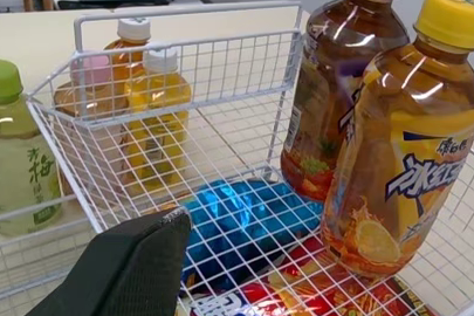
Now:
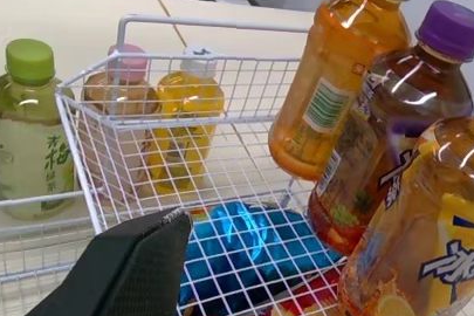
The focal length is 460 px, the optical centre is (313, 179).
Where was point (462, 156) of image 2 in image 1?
[403, 78]
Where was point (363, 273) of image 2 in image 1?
[337, 207]
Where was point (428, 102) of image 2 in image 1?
[369, 43]
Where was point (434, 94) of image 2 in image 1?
[373, 35]
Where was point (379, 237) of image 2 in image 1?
[346, 171]
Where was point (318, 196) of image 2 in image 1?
[288, 152]
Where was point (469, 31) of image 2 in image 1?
out of view
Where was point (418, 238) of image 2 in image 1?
[377, 161]
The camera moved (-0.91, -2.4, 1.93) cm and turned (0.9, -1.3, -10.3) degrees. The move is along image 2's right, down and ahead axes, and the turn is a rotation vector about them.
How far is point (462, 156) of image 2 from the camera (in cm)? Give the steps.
Same point in image 1: (403, 78)
Lens distortion: small
With the camera's turn undone = (403, 78) rotated by (-0.9, 1.3, 10.3) degrees = (430, 104)
Shift in y = 104 − 156 = -52 px
Pixels from centre = 104 − 179 = -75 px
Depth = (focal length × move down − pixels from centre × move ahead) ÷ shift = (460 × (-2.4) − (-75) × 1.93) ÷ (-52) = (-1104 − (-144.75)) ÷ (-52) = -959.25 ÷ (-52) = 18.4 cm
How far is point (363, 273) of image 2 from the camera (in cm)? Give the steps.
Same point in image 1: (337, 207)
Lens distortion: small
With the camera's turn undone = (337, 207) rotated by (-0.9, 1.3, 10.3) degrees = (341, 219)
Shift in y = 219 − 273 = -54 px
Pixels from centre = 219 − 179 = 40 px
Depth = (focal length × move down − pixels from centre × move ahead) ÷ shift = (460 × (-2.4) − 40 × 1.93) ÷ (-54) = (-1104 − 77.2) ÷ (-54) = -1181.2 ÷ (-54) = 21.9 cm
